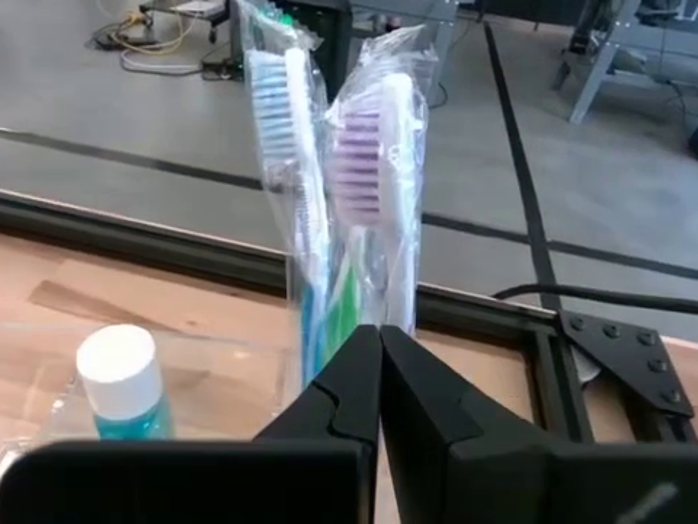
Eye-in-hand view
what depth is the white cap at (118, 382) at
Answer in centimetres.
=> 13.5 centimetres
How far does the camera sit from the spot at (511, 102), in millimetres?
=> 3125 millimetres
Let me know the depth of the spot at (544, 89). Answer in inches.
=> 134.2 inches
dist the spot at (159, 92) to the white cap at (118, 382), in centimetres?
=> 275.0 centimetres
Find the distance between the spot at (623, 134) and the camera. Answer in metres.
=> 2.968 metres
